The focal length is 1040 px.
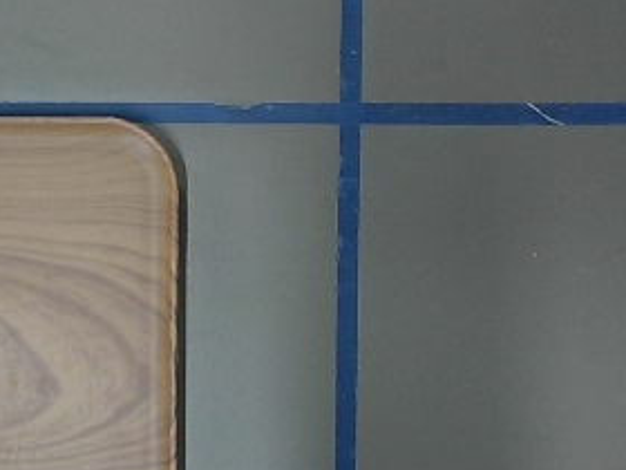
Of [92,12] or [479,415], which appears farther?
[479,415]

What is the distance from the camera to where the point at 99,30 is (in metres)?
0.482

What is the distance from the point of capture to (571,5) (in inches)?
19.66

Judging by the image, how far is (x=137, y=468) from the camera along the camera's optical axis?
49.8cm

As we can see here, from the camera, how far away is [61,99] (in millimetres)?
483

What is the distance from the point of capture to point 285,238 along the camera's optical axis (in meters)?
0.497

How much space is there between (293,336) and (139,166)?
110mm

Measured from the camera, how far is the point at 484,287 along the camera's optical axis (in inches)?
19.97

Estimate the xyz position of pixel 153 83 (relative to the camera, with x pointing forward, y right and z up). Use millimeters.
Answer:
(486, -76, 72)

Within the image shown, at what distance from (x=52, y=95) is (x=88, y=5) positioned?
46mm

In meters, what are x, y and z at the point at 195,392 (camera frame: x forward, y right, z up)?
(0.500, -0.057, -0.076)

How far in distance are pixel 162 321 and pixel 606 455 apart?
0.733 ft

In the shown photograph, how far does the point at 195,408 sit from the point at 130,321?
5.3 cm

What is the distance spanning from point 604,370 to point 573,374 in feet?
0.049

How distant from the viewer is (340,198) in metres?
0.498

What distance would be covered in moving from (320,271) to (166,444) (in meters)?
0.111

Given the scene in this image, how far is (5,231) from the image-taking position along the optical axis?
48.5cm

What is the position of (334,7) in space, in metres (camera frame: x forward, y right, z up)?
(0.491, 0.010, 0.107)

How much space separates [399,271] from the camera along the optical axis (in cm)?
50.3
